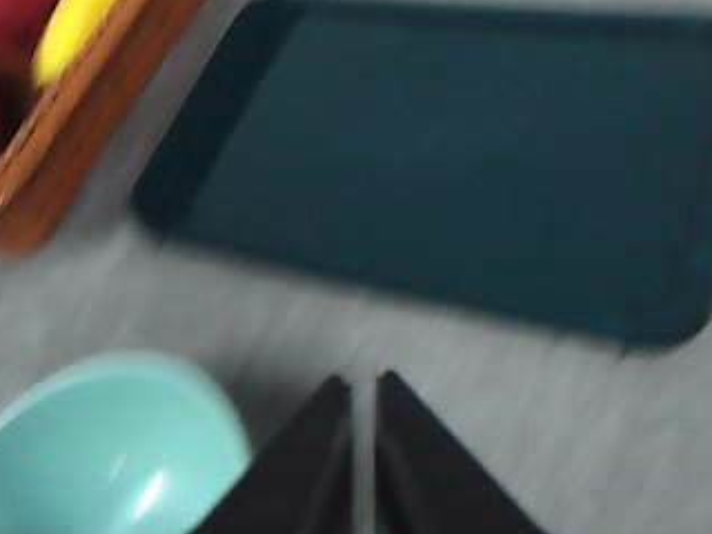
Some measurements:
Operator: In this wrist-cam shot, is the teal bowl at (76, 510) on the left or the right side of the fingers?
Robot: My answer: left.
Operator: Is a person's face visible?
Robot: No, no face is visible.
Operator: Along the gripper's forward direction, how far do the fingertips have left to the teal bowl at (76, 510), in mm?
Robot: The teal bowl at (76, 510) is 199 mm ahead.
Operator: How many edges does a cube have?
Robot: 12 edges
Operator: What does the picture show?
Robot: A blurry view of a grey surface with an empty dark blue-green tray, a light teal bowl, part of a brown container with something yellow and something red in it, and black gripper fingers at the bottom edge.
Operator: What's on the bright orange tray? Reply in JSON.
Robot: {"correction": "the tray is dark blue-green, not bright orange", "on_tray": "nothing"}
